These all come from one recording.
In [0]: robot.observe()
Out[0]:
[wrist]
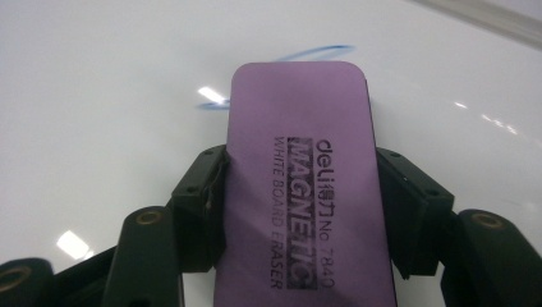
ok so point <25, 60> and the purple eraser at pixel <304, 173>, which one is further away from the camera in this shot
Point <25, 60>.

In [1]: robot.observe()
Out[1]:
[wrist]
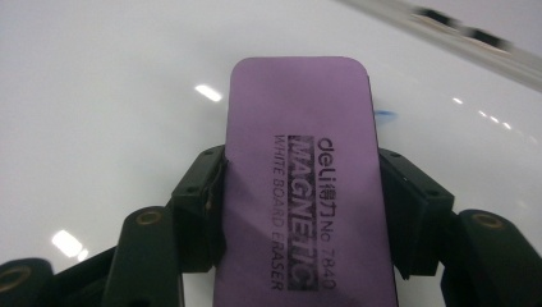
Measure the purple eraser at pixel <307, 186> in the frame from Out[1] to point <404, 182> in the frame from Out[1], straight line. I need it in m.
0.025 m.

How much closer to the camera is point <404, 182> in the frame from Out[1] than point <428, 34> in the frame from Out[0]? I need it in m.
0.073 m.

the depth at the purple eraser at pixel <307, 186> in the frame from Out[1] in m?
0.078 m.

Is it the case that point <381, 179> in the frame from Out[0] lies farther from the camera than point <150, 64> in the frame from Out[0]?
No.

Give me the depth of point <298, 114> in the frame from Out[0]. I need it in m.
0.088 m.

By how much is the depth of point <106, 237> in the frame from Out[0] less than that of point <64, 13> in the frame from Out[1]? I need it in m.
0.038 m.

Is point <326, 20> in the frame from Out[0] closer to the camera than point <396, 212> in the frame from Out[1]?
No.

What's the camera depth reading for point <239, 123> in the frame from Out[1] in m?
0.085 m.

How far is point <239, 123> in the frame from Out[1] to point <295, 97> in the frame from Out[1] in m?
0.019 m.

